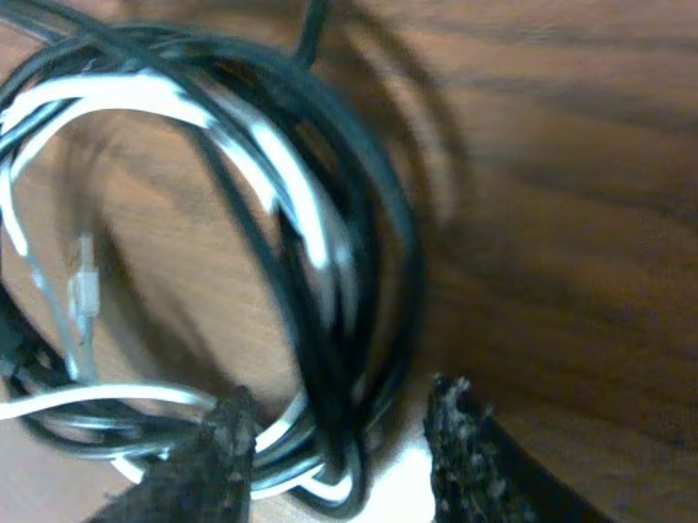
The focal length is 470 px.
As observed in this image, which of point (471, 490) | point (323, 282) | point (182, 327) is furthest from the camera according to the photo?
point (182, 327)

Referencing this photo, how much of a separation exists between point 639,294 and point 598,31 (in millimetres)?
45

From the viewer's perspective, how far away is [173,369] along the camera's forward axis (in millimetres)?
140

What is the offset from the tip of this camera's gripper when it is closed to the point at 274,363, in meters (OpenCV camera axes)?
(-0.015, -0.008, 0.026)

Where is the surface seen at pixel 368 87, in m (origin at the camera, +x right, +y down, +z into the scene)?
(0.004, -0.037, 0.102)

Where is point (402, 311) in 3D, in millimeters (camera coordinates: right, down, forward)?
(11, 11, 100)

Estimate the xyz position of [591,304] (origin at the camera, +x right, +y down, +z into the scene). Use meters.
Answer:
(0.042, 0.008, 0.084)

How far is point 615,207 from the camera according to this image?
0.08 m

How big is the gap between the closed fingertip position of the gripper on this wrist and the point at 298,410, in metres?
0.01

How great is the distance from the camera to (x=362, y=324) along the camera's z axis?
0.329 ft

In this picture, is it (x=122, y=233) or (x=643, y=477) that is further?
(x=122, y=233)

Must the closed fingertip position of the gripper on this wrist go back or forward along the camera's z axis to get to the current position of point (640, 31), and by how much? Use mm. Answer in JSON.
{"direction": "back", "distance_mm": 17}

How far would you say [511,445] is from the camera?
68 millimetres

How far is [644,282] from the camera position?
8.0 centimetres

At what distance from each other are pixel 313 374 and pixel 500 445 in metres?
0.04

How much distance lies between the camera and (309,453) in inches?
4.16

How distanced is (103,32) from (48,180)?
0.274ft

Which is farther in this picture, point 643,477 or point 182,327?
point 182,327

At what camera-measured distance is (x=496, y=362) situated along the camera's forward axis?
3.66 inches

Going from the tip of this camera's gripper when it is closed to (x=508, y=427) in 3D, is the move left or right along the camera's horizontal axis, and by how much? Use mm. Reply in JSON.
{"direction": "right", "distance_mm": 35}

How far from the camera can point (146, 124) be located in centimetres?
13.8

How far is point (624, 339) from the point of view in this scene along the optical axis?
82mm

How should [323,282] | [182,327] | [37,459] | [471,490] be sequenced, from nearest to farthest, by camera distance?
[471,490]
[323,282]
[182,327]
[37,459]

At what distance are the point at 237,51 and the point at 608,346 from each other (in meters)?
0.09

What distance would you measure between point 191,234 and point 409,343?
2.77 inches

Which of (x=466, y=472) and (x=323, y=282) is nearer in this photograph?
(x=466, y=472)
